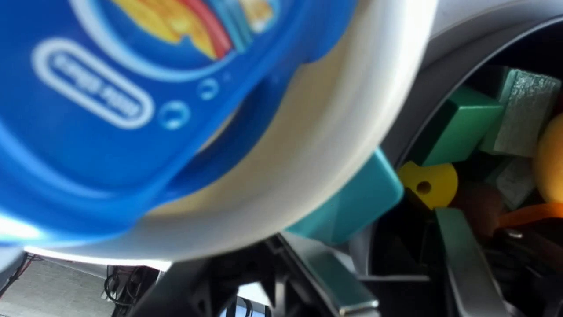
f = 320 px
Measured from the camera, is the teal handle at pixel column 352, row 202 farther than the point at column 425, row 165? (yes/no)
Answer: No.
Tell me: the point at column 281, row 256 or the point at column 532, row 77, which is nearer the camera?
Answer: The point at column 281, row 256.
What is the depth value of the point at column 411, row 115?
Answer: Roughly 11.9 cm.
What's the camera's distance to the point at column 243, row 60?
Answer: Roughly 6.1 cm.
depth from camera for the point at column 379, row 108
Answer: Roughly 6.6 cm.
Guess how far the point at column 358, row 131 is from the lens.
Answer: Roughly 7.0 cm.
